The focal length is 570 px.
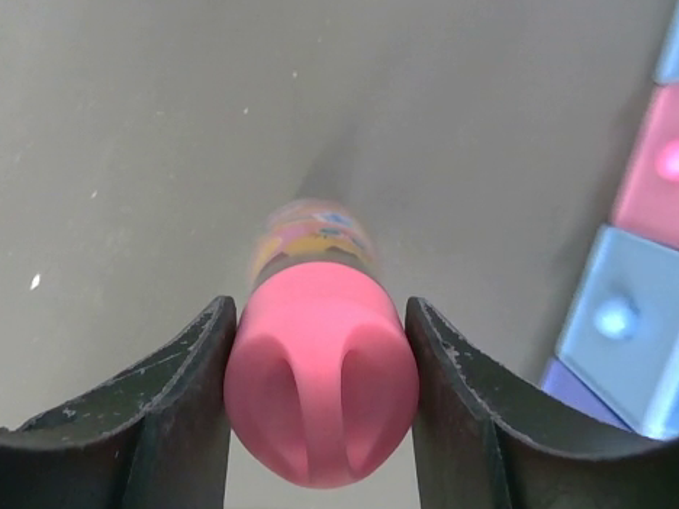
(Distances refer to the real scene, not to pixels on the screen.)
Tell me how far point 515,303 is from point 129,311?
19.5 cm

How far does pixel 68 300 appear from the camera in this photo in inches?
10.77

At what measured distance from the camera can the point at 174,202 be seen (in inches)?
10.49

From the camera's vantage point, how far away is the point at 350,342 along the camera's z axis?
112mm

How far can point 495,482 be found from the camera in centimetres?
6.8

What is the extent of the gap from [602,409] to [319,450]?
7.44 inches

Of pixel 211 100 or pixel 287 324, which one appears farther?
pixel 211 100

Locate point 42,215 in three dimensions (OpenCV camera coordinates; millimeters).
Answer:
(-138, -18, 262)

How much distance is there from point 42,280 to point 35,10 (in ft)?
0.400

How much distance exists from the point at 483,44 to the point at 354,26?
0.061 meters

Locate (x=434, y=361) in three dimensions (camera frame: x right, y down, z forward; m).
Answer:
(0.018, 0.020, 0.106)

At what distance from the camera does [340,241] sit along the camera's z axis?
154mm

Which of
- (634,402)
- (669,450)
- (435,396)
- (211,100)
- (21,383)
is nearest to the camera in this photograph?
(669,450)

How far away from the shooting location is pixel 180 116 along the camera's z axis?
0.844 ft

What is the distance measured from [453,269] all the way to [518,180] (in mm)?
55

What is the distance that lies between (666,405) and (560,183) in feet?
0.372

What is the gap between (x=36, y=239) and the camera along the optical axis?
0.265 meters

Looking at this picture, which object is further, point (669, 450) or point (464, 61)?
point (464, 61)

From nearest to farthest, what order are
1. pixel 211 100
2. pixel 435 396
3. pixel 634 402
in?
1. pixel 435 396
2. pixel 634 402
3. pixel 211 100

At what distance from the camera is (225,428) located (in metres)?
0.116

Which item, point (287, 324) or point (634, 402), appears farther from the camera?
point (634, 402)

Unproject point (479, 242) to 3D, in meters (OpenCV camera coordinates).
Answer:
(0.071, -0.006, 0.286)

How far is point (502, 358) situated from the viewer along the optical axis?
303mm
